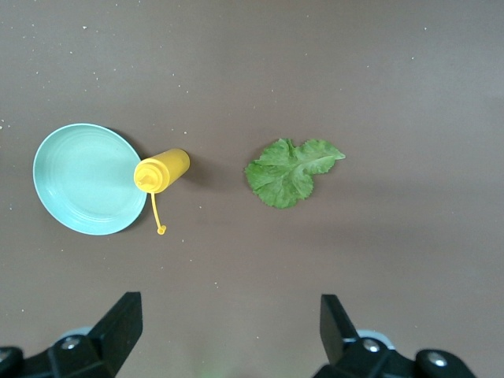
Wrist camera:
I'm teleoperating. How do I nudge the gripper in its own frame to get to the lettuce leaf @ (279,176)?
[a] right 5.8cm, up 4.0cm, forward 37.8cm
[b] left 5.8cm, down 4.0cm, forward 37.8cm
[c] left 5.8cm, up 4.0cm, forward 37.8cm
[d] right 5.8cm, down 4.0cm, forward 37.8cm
[a] right 5.8cm, up 4.0cm, forward 37.8cm
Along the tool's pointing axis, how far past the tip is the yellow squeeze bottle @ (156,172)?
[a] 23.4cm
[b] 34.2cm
[a] 23.4cm
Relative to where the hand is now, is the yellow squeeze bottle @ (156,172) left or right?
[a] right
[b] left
[b] left
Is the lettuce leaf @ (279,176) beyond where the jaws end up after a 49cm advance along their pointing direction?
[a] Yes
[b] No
[b] No
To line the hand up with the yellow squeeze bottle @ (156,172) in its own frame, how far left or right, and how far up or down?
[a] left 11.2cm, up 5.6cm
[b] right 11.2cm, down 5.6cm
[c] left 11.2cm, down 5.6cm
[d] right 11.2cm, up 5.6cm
[a] left 11.2cm, up 5.6cm
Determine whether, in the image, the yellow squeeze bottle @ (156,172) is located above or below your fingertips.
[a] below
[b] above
[b] above
